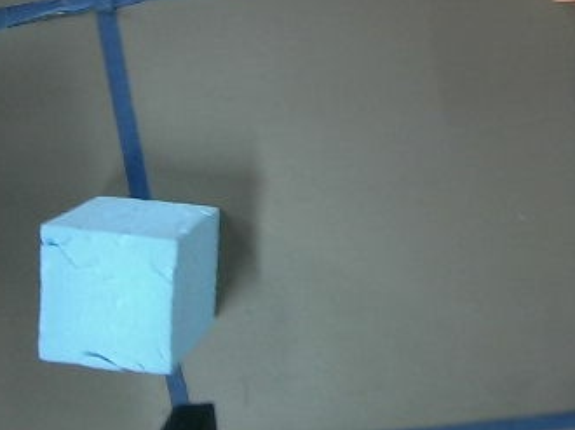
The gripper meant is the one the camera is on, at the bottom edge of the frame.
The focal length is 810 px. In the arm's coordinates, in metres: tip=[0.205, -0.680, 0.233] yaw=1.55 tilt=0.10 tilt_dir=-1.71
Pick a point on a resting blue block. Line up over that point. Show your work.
Resting blue block: at (126, 263)
Spot straight below the gripper: (474, 209)
Gap right in the image ≈ -0.144 m
Gap up in the image ≈ -0.011 m
Image right, in the arm's axes = (cos(yaw), sin(yaw)) = (cos(1.55), sin(1.55)) = (0.021, 1.000)
Image up, in the arm's axes = (-sin(yaw), cos(yaw)) = (-1.000, 0.021)
Move = gap right · image right + gap up · image up = -0.144 · (0.021, 1.000) + (-0.011) · (-1.000, 0.021) = (0.008, -0.144) m
Goal = tip + move = (0.205, -0.680) + (0.008, -0.144) = (0.213, -0.824) m
Distance to move = √(0.008² + (-0.144)²) = 0.144 m
Already lined up (within 0.02 m)? 0.144 ≥ 0.02, so no
